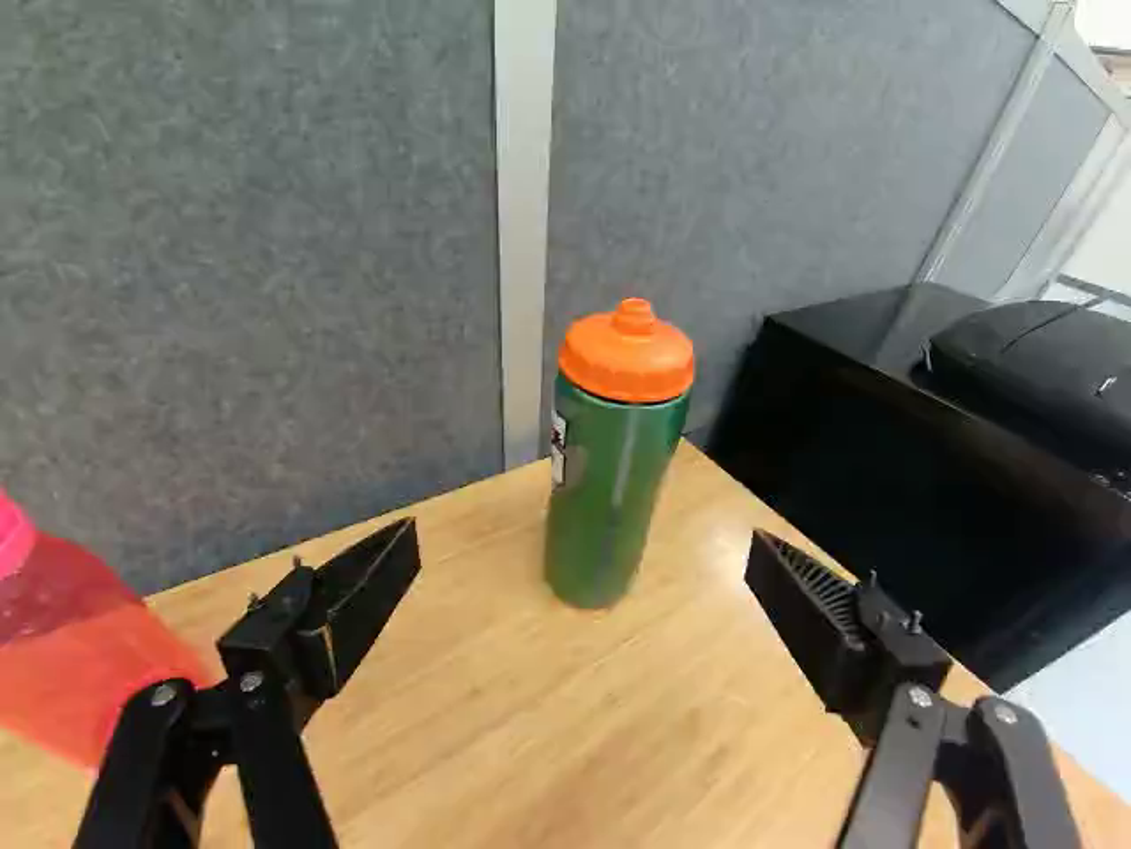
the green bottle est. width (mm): 64
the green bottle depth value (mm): 234
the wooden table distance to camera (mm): 253
